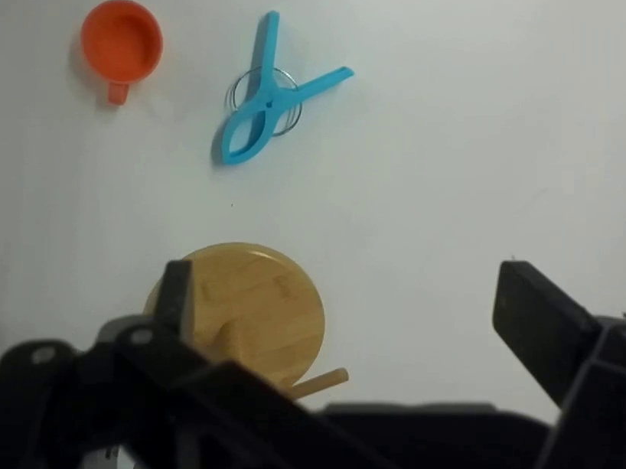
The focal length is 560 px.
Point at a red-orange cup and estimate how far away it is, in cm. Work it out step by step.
Pixel: (122, 41)
Edges: (99, 4), (142, 80)
Apparent size = sqrt((142 - 99)^2 + (80 - 4)^2) = 87 px
True size ≈ 6.0 cm
Distance = focal length * true size / apparent size = 560 * 6.0 / 87 = 38.6 cm
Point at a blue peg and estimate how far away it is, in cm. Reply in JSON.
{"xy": [282, 96], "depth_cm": 44.0}
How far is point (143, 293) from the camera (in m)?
0.507
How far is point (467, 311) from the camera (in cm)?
51.8
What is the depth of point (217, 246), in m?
0.489
